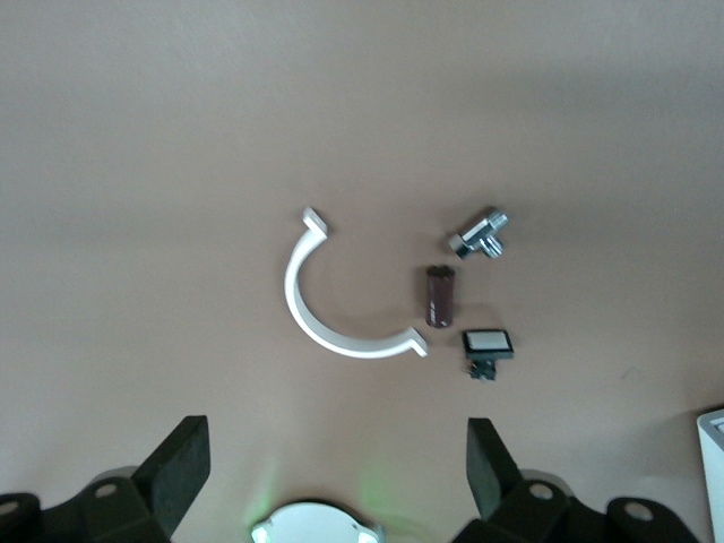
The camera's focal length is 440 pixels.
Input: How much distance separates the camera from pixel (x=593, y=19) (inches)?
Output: 13.8
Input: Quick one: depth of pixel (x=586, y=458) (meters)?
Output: 0.577
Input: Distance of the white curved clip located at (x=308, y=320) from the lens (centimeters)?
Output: 47.8
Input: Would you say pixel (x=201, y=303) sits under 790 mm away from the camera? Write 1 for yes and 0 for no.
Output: 1
